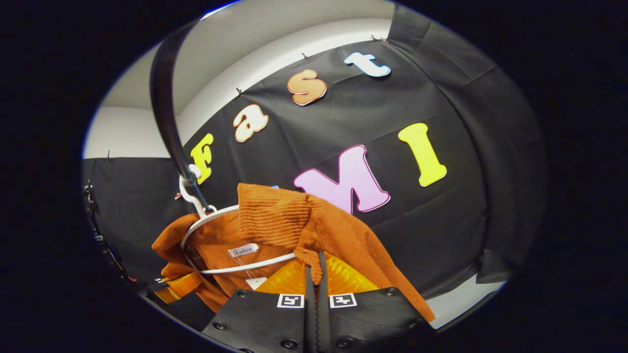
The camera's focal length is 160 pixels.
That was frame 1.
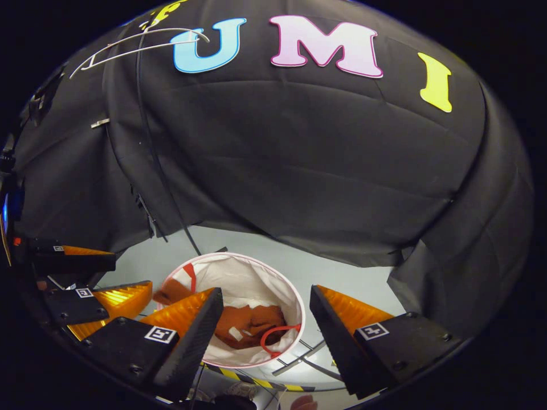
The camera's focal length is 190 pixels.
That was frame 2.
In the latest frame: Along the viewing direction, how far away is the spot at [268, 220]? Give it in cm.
100.0 cm

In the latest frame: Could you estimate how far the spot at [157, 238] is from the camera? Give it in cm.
121.1 cm

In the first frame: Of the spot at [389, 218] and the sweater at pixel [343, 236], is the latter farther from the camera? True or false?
False

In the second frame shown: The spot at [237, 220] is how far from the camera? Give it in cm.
114.0 cm

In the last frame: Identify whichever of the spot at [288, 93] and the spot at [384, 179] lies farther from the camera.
The spot at [384, 179]

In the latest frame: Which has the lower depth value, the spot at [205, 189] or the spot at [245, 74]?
The spot at [245, 74]

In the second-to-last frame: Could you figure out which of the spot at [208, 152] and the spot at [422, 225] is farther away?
The spot at [208, 152]

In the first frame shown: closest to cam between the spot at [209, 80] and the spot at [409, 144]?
The spot at [409, 144]

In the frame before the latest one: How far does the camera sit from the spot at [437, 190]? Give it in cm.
53.8 cm

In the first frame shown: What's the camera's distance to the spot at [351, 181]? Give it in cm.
63.6 cm

